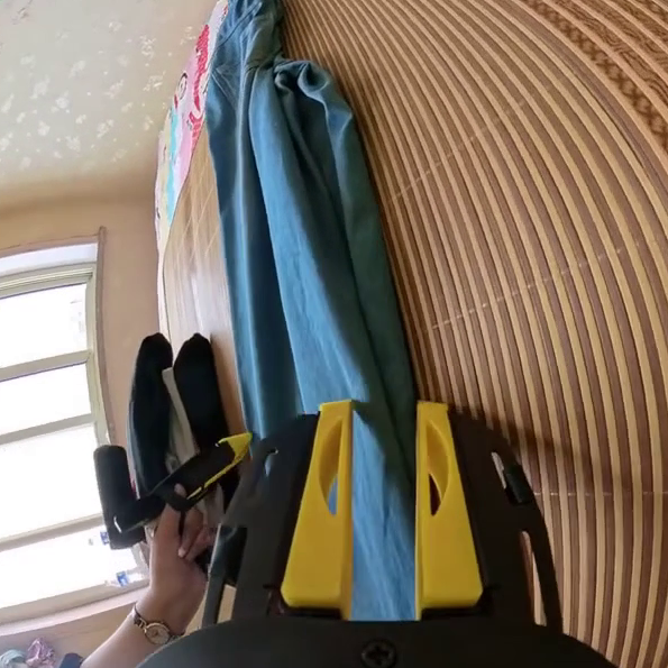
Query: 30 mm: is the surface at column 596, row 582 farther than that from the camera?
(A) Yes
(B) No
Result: (A) Yes
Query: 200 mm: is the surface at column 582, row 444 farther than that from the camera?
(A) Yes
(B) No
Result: (B) No
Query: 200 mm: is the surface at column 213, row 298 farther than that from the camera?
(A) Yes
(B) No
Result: (A) Yes
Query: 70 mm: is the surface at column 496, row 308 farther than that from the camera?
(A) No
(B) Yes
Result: (B) Yes
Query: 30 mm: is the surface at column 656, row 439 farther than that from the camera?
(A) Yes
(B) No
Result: (A) Yes
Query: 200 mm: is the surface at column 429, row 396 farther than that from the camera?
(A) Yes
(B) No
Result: (B) No
